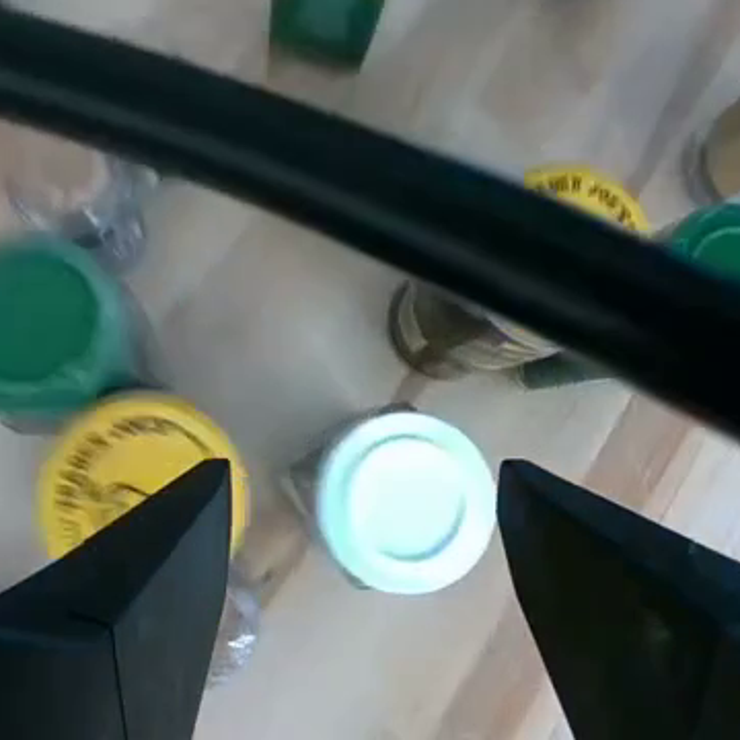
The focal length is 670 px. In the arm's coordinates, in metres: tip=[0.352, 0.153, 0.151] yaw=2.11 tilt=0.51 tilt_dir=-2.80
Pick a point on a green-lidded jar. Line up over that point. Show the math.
Green-lidded jar: at (35, 331)
Going straight down, the gripper lands at: (324, 482)
Gap right in the image ≈ -0.071 m
Gap up in the image ≈ 0.035 m
Image right, in the arm's axes = (cos(yaw), sin(yaw)) = (cos(2.11), sin(2.11)) = (-0.513, 0.858)
Image up, in the arm's axes = (-sin(yaw), cos(yaw)) = (-0.858, -0.513)
Move = gap right · image right + gap up · image up = -0.071 · (-0.513, 0.858) + 0.035 · (-0.858, -0.513) = (0.006, -0.079) m
Goal = tip + move = (0.352, 0.153) + (0.006, -0.079) = (0.358, 0.074) m
Length of the move = √(0.006² + (-0.079)²) = 0.079 m
Lined up before the move (within 0.02 m)? 0.079 ≥ 0.02, so no
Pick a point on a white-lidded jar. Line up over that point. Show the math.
White-lidded jar: at (391, 486)
Going straight down, the gripper lands at: (324, 482)
Gap right in the image ≈ 0.016 m
Gap up in the image ≈ -0.002 m
Image right, in the arm's axes = (cos(yaw), sin(yaw)) = (cos(2.11), sin(2.11)) = (-0.513, 0.858)
Image up, in the arm's axes = (-sin(yaw), cos(yaw)) = (-0.858, -0.513)
Move = gap right · image right + gap up · image up = 0.016 · (-0.513, 0.858) + (-0.002) · (-0.858, -0.513) = (-0.006, 0.015) m
Goal = tip + move = (0.352, 0.153) + (-0.006, 0.015) = (0.346, 0.168) m
Length of the move = √((-0.006)² + 0.015²) = 0.016 m
Lined up before the move (within 0.02 m)? 0.016 < 0.02, so yes
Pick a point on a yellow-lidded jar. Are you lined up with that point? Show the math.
Yellow-lidded jar: at (140, 438)
Going straight down, the gripper lands at: (324, 482)
Gap right in the image ≈ -0.044 m
Gap up in the image ≈ 0.010 m
Image right, in the arm's axes = (cos(yaw), sin(yaw)) = (cos(2.11), sin(2.11)) = (-0.513, 0.858)
Image up, in the arm's axes = (-sin(yaw), cos(yaw)) = (-0.858, -0.513)
Move = gap right · image right + gap up · image up = -0.044 · (-0.513, 0.858) + 0.010 · (-0.858, -0.513) = (0.014, -0.043) m
Goal = tip + move = (0.352, 0.153) + (0.014, -0.043) = (0.366, 0.110) m
Length of the move = √(0.014² + (-0.043)²) = 0.045 m
Lined up (within 0.02 m)? 0.045 ≥ 0.02, so no
